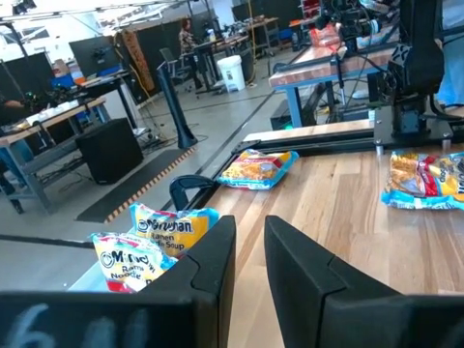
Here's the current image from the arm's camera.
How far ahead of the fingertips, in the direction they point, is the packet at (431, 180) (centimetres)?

Close to 30.1 cm.

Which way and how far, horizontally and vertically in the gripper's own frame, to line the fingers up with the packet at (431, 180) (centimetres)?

Go 27.1 cm right and 9.4 cm down.

